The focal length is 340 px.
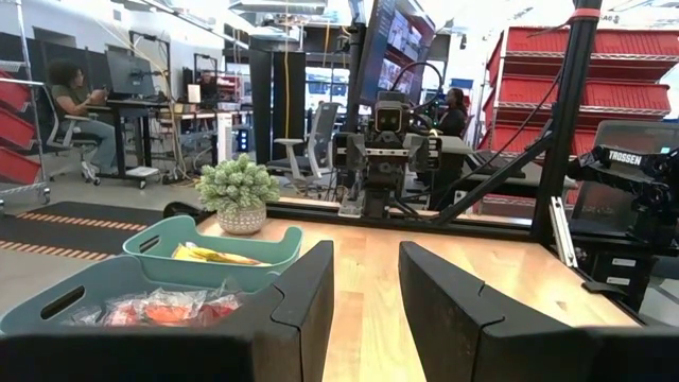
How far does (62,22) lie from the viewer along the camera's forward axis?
352.4cm

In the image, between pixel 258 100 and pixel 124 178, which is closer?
pixel 258 100

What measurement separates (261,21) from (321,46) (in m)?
1.044

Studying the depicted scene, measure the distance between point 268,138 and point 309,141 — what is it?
0.414 m

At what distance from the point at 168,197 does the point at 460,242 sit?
11.581ft

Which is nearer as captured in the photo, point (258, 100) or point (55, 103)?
point (258, 100)

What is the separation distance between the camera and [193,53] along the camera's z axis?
16.128 feet

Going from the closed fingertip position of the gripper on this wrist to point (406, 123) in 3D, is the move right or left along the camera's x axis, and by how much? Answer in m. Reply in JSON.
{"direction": "right", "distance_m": 0.103}

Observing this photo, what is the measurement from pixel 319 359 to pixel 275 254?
0.449 metres

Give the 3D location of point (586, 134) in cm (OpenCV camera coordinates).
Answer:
(199.2, -49.2, 278.4)

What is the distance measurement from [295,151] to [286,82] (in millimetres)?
641

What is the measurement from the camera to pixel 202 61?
494.2 centimetres

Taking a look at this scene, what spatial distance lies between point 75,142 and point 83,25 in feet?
4.215

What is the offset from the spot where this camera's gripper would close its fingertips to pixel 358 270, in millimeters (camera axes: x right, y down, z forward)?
(15, 103, 446)

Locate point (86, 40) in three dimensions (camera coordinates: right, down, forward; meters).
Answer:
(-2.809, -1.685, 3.732)

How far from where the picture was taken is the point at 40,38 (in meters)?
3.345

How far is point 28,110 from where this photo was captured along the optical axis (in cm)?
309.7

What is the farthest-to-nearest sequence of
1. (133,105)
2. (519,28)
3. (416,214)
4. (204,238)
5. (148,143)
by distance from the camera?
(148,143) → (133,105) → (519,28) → (416,214) → (204,238)

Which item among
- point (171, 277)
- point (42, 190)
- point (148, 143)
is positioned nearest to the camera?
point (171, 277)

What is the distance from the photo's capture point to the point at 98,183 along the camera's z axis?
3.895m

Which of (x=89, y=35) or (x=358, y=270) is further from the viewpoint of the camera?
(x=89, y=35)

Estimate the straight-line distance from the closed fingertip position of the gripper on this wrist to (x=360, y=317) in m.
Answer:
0.346

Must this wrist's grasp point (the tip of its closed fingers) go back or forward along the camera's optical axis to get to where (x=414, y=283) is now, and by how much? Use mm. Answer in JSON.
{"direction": "back", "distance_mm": 21}

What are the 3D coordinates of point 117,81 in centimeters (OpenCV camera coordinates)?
(-243.5, -122.4, 368.2)

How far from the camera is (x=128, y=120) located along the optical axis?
399.5cm

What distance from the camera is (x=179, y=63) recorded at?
4.760 meters

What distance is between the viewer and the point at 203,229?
2.220 feet
